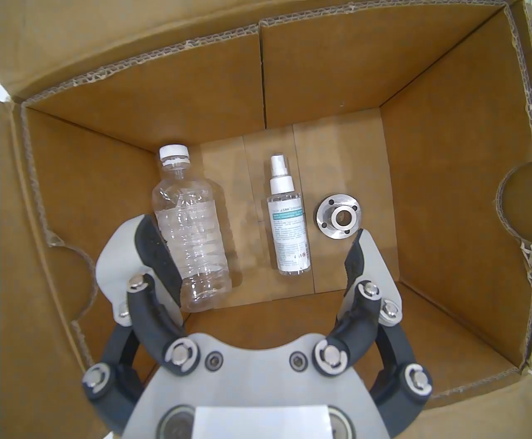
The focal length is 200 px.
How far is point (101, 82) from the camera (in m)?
0.105
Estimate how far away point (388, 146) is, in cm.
23.6
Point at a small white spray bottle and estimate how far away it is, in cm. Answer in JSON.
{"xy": [286, 225], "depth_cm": 22.2}
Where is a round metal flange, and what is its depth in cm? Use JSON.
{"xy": [338, 216], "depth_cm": 24.6}
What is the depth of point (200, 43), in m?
0.096
